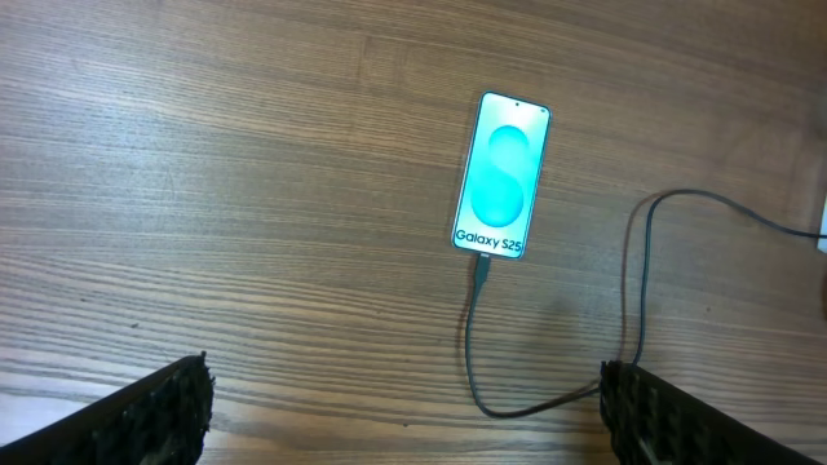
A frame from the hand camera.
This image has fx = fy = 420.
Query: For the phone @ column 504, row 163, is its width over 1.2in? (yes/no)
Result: Yes.
